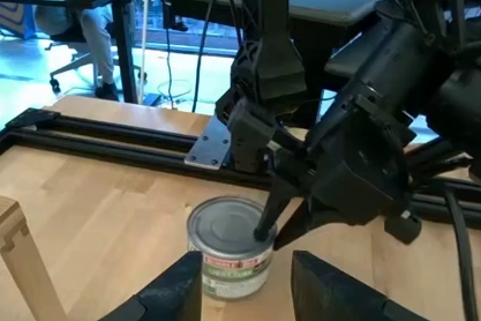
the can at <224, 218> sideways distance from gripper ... left 1 millimeter
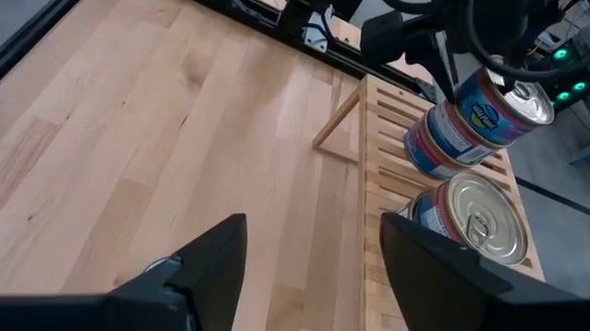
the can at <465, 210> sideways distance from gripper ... right 152 millimeters
